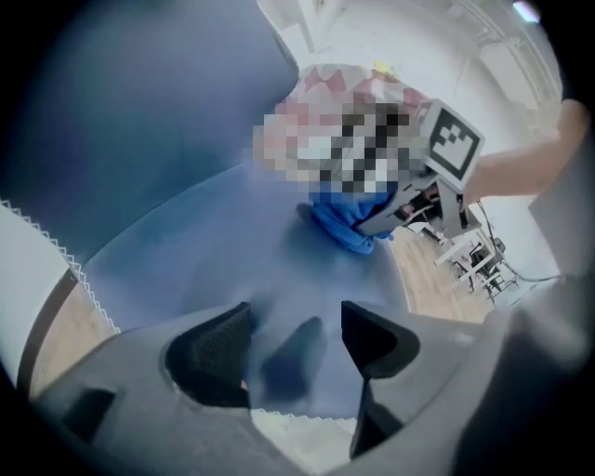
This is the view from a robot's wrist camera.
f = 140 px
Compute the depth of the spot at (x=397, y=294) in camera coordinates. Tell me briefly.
The camera is 175 millimetres from the spot at (x=397, y=294).
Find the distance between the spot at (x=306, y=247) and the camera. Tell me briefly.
Maybe 173 millimetres.
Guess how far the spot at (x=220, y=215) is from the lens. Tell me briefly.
It's 157 millimetres away.
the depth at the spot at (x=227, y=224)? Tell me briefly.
About 151 millimetres from the camera.
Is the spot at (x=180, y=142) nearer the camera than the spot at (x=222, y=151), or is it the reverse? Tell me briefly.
It's the spot at (x=180, y=142).
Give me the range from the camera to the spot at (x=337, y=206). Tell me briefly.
I'd say 188 millimetres.
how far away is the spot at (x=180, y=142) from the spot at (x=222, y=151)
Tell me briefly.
It's about 89 millimetres.
